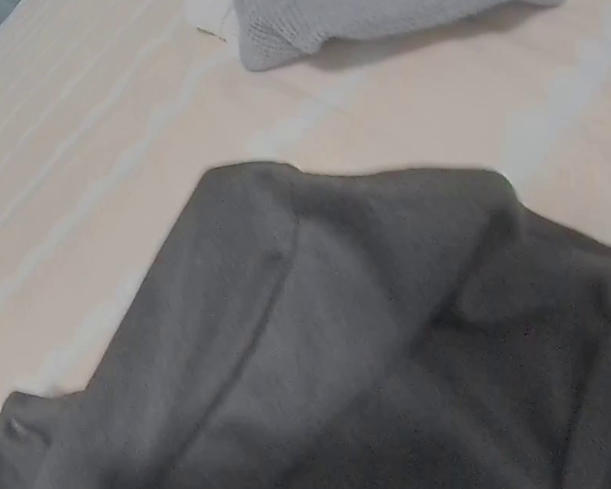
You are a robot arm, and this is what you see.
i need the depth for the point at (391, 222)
103 mm

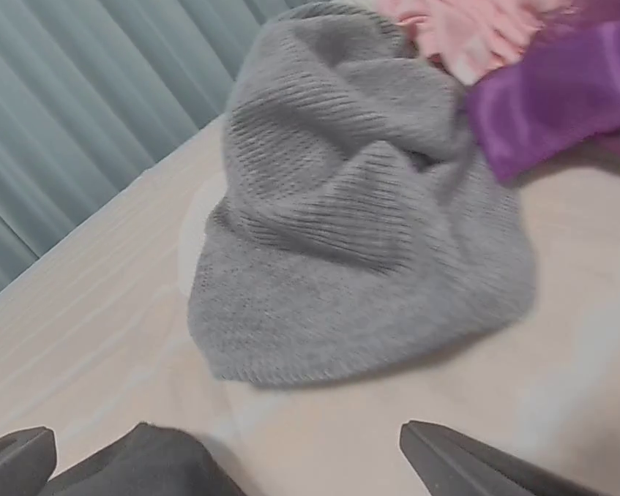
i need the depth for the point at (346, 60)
154 mm

